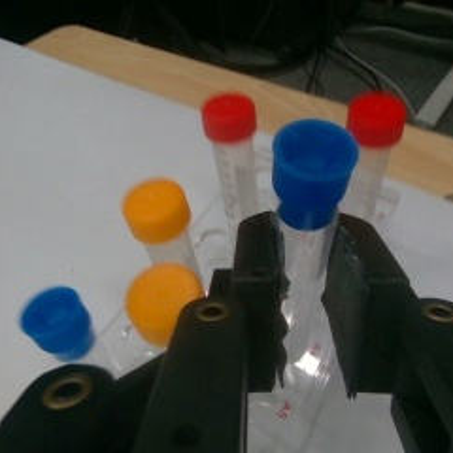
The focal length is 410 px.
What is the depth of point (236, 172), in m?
0.170
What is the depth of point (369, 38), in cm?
174.0
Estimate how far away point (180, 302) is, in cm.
10.7
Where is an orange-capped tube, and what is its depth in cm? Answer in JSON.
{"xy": [155, 201], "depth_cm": 13.1}
